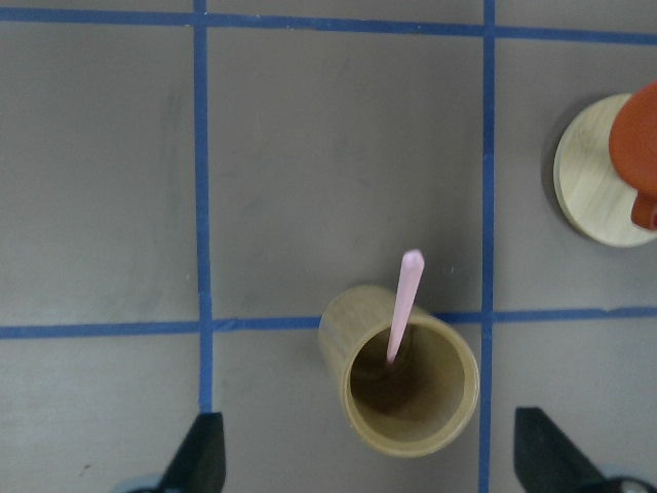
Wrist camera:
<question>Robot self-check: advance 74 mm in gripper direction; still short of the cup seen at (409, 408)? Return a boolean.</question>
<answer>true</answer>
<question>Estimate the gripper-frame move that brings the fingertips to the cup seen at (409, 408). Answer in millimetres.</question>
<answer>right by 41, then down by 71, then forward by 159</answer>
